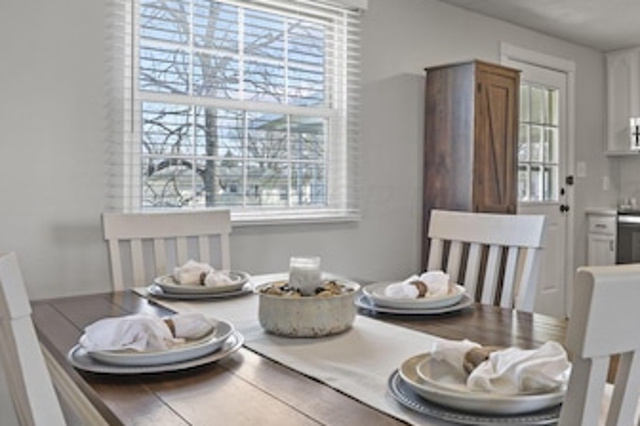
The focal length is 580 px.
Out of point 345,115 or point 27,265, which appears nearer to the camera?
point 27,265

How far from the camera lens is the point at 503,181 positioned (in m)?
3.48

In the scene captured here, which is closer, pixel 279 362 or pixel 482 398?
pixel 482 398

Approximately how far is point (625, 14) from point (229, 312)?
3.68 m

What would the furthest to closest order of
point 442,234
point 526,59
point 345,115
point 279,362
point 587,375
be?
point 526,59
point 345,115
point 442,234
point 279,362
point 587,375

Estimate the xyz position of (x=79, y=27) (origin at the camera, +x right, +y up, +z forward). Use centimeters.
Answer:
(-99, 77, 251)

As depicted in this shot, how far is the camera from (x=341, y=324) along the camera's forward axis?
1355mm

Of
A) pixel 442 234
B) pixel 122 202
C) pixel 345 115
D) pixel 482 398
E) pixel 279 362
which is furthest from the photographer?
pixel 345 115

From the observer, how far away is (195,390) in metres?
1.05

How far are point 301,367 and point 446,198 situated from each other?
2447mm

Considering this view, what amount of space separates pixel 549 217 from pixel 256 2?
2856 mm

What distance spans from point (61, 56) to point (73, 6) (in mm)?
214

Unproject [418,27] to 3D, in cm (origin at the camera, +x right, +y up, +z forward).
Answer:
(63, 117, 358)

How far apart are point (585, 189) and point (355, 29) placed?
2.73 meters

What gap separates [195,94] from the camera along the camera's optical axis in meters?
2.81

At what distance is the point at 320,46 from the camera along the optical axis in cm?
319

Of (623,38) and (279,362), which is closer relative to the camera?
(279,362)

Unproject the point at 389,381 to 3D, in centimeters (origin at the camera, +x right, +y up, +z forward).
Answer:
(13, -29, 101)

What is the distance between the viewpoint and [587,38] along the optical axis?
452 cm

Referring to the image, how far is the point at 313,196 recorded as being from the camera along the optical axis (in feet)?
10.5

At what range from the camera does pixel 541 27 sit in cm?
425

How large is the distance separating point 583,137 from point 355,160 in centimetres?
254

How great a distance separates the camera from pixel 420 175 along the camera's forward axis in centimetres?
359
